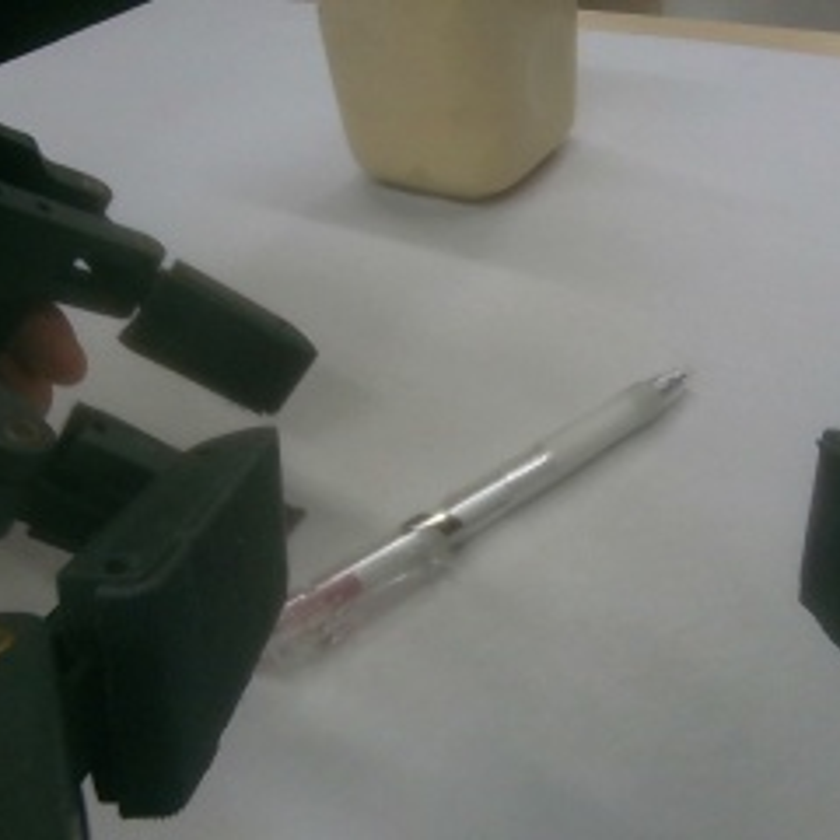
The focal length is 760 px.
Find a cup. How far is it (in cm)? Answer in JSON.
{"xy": [449, 85], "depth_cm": 27.9}
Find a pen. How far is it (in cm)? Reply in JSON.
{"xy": [505, 491], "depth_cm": 19.8}
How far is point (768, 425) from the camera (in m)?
0.211
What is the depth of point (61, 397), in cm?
25.1
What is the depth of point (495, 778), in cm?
15.0
